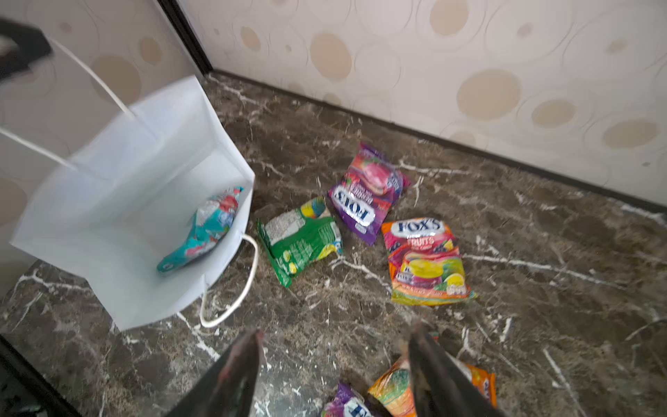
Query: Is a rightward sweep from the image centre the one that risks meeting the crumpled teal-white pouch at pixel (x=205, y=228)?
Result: no
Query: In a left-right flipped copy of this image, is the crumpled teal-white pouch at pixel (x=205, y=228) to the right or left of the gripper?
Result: right
